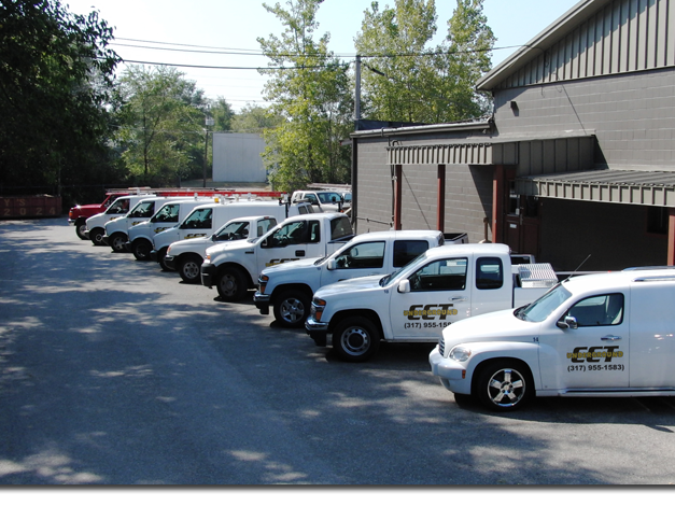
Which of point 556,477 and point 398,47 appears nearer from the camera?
point 556,477

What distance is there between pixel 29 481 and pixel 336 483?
2.76m

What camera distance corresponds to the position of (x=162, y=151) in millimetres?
64195

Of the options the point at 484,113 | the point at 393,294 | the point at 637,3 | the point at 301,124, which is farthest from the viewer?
the point at 484,113

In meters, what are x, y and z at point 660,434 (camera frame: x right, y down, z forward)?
(3.51, 1.97, 7.71)

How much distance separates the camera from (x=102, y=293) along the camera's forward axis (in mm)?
18321

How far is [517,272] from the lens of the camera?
1066 centimetres

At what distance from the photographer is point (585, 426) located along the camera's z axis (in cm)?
800

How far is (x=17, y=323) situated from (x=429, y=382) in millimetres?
8755

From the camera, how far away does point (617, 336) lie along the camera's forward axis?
8235mm

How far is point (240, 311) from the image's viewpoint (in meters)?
15.7

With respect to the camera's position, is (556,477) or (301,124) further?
(301,124)

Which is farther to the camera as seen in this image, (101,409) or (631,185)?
(631,185)

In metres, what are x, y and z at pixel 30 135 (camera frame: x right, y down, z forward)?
(-7.69, -2.96, 18.57)

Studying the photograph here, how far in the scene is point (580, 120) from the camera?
16.3 meters

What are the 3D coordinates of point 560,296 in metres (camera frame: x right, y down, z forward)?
(2.75, 0.54, 8.81)

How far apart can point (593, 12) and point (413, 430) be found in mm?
11570

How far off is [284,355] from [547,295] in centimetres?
441

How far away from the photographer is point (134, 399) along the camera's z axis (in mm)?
9181

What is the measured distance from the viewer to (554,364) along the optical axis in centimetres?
837

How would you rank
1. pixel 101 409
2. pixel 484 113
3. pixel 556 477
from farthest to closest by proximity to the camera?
pixel 484 113 > pixel 101 409 > pixel 556 477

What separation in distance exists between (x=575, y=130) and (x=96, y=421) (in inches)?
492

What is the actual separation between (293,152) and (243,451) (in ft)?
145
